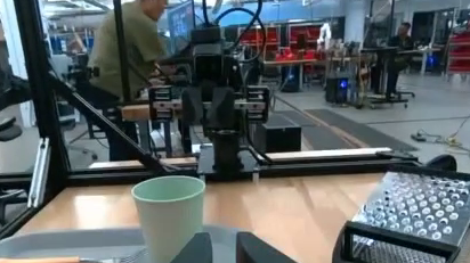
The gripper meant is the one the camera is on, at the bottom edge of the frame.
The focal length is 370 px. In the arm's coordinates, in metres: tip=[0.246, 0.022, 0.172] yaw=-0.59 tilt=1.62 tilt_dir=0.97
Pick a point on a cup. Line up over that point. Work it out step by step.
Cup: pixel (162, 207)
Where the gripper would land: below the picture
Gap right in the picture ≈ -0.047 m
Gap up in the picture ≈ 0.253 m
Picture right, in the arm's axes = (cos(yaw), sin(yaw)) = (cos(-0.59), sin(-0.59)) = (0.831, -0.556)
Picture up, in the arm's axes = (-sin(yaw), cos(yaw)) = (0.556, 0.831)
Move = gap right · picture right + gap up · picture up = -0.047 · (0.831, -0.556) + 0.253 · (0.556, 0.831) = (0.102, 0.236) m
New position = tip + move = (0.246, 0.022) + (0.102, 0.236) = (0.348, 0.258) m
Length of the move = √(0.102² + 0.236²) = 0.257 m
Lined up to begin with (within 0.02 m)? 0.257 ≥ 0.02, so no
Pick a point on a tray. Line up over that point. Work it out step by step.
Tray: pixel (98, 244)
Where the gripper would land: below the picture
Gap right in the picture ≈ -0.153 m
Gap up in the picture ≈ 0.365 m
Picture right, in the arm's axes = (cos(yaw), sin(yaw)) = (cos(-0.59), sin(-0.59)) = (0.831, -0.556)
Picture up, in the arm's axes = (-sin(yaw), cos(yaw)) = (0.556, 0.831)
Move = gap right · picture right + gap up · picture up = -0.153 · (0.831, -0.556) + 0.365 · (0.556, 0.831) = (0.076, 0.388) m
New position = tip + move = (0.246, 0.022) + (0.076, 0.388) = (0.322, 0.410) m
Length of the move = √(0.076² + 0.388²) = 0.395 m
Lined up to begin with (within 0.02 m)? 0.395 ≥ 0.02, so no
